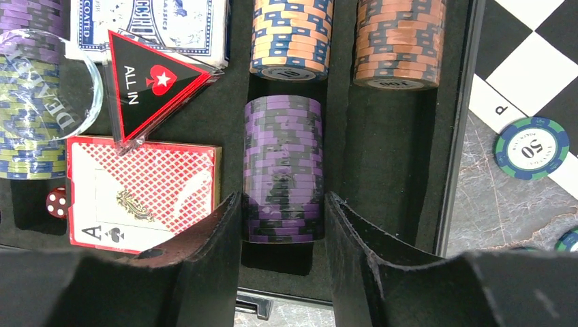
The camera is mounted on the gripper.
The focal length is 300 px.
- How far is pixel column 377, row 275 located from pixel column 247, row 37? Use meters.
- Around 0.131 meters.
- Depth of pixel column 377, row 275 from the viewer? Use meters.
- Around 0.063 meters.
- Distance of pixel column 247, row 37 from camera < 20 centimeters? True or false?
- True
